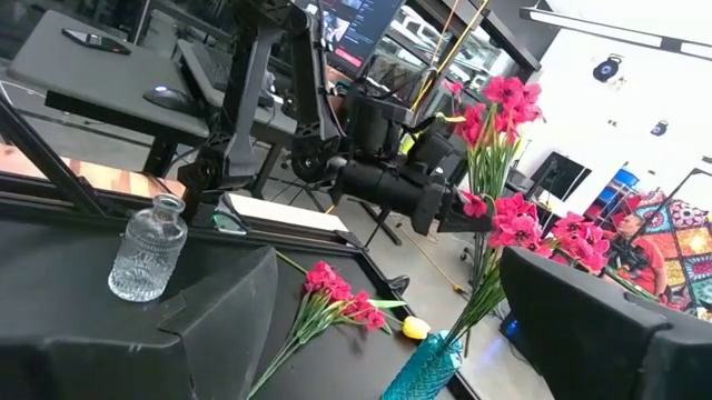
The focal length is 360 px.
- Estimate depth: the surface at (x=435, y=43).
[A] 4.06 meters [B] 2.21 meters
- [A]
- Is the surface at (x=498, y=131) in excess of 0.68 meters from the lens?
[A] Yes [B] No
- [B]
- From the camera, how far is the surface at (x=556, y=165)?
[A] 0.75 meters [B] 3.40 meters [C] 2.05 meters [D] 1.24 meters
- [B]
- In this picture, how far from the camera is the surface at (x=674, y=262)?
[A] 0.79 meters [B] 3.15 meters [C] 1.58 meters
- [B]
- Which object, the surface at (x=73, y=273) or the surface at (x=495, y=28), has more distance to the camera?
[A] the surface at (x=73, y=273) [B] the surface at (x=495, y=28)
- [B]
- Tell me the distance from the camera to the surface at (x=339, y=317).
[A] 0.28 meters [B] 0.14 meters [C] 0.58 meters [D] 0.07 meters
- [C]
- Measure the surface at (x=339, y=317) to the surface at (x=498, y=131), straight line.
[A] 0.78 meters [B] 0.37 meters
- [B]
